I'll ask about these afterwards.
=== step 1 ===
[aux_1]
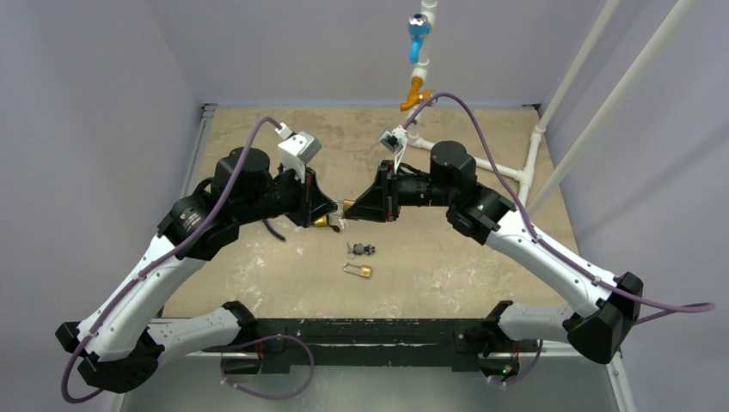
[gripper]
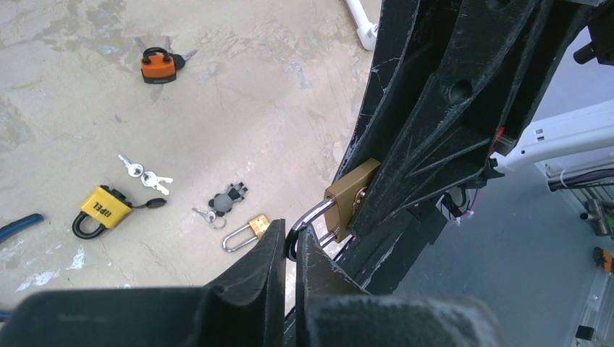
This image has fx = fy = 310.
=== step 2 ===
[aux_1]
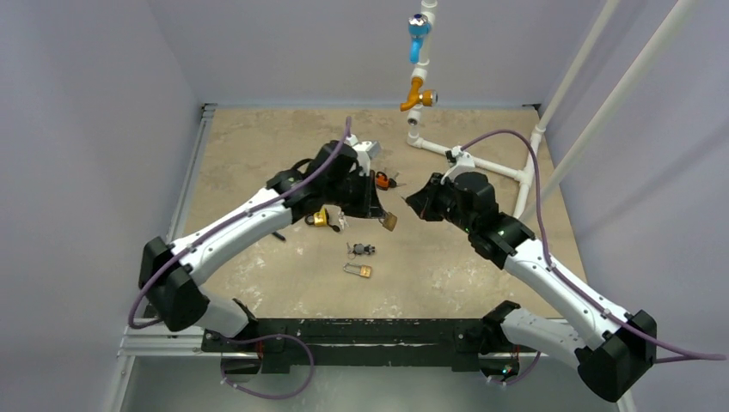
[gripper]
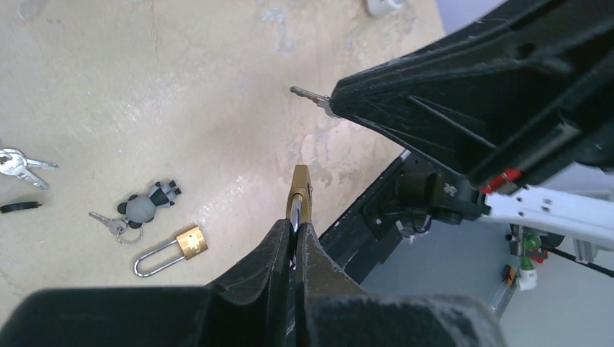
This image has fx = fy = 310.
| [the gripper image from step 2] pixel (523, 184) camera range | 15 centimetres |
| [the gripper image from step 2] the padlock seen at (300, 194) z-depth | 15 centimetres |
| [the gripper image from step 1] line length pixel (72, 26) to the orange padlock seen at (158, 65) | 14 centimetres |
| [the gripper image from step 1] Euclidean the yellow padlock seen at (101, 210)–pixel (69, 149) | 10 centimetres |
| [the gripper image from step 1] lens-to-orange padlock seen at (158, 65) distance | 43 centimetres |
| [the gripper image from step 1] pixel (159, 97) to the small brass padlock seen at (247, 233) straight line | 24 centimetres |
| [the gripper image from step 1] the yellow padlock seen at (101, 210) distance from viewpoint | 38 centimetres |
